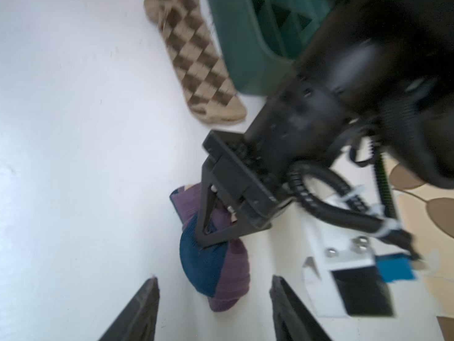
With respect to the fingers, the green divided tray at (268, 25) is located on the right.
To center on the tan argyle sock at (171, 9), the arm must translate left.
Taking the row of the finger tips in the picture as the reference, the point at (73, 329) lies below it.
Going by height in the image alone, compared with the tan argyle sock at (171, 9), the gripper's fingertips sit lower.
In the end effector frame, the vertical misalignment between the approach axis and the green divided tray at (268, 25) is 132mm up.
